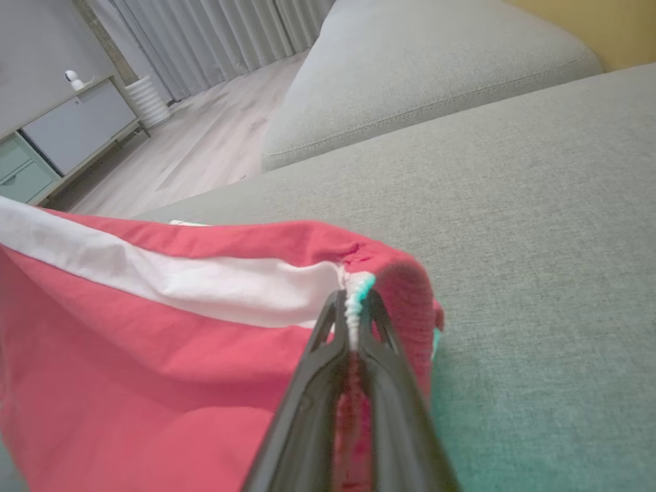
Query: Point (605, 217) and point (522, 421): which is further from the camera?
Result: point (605, 217)
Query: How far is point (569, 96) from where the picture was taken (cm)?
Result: 29.3
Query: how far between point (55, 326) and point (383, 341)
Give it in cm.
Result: 18.4
